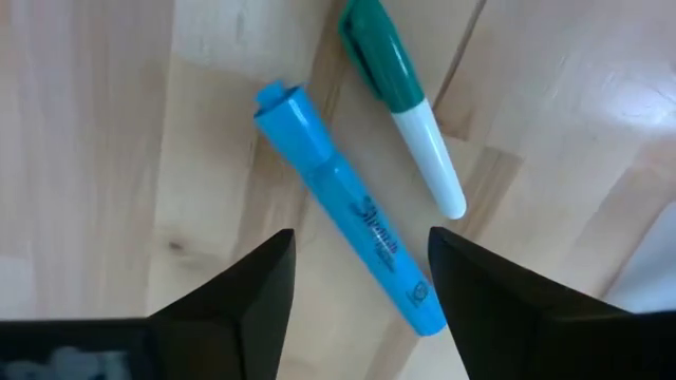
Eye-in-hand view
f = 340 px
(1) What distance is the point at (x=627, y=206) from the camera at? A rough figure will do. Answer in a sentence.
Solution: Its depth is about 14 cm.
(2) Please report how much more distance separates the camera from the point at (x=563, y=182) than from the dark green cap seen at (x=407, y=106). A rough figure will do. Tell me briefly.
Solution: About 3 cm.
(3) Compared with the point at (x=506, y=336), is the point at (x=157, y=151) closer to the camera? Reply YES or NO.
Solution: NO
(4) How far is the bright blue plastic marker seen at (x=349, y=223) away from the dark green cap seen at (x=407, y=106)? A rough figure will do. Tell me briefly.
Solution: 4 cm
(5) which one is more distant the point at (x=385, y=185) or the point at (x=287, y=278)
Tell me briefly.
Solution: The point at (x=385, y=185), by depth.
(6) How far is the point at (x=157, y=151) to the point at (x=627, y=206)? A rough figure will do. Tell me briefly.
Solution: roughly 19 cm
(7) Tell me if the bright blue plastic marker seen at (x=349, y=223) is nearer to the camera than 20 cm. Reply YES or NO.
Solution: YES
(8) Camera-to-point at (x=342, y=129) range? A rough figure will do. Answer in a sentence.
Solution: I'd estimate 12 cm.
